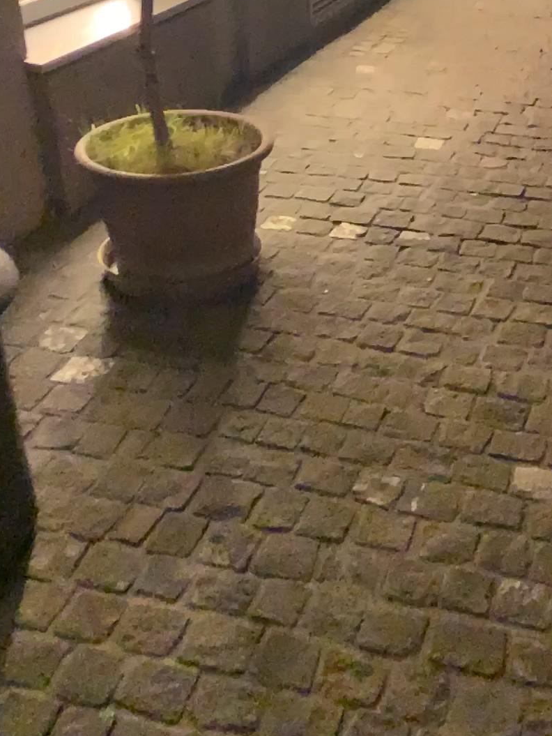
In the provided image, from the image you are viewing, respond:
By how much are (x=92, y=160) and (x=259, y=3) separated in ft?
6.46

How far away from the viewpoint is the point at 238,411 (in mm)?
2332

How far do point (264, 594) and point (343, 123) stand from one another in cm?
237

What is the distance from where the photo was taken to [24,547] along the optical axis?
1.96 m

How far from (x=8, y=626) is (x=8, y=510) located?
0.19 m

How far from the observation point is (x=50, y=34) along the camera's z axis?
3208mm

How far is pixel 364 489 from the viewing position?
210 cm

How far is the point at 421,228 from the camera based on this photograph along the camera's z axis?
3.09m

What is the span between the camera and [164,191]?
2549 mm

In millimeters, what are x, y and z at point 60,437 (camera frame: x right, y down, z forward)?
(-433, 138, 2267)

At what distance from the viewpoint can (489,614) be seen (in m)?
1.81

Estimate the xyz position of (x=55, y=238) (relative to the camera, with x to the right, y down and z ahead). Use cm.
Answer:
(-61, -36, 307)

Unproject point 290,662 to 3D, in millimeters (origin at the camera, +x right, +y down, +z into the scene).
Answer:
(24, 450, 1750)

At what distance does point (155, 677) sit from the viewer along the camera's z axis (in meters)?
1.74

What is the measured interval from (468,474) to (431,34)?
3.15 meters

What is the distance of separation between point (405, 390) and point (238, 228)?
2.12 ft

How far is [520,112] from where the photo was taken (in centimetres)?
390
